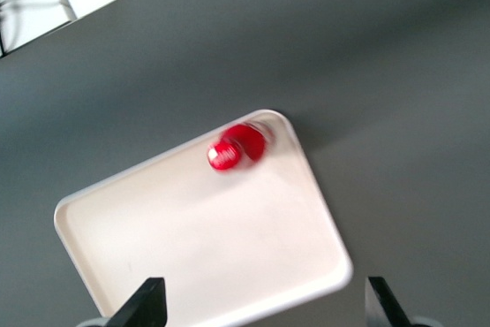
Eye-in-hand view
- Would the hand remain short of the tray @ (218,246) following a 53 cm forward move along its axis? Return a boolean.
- False
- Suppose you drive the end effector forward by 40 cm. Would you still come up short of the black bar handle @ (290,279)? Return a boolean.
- I don't see any black bar handle in this image.
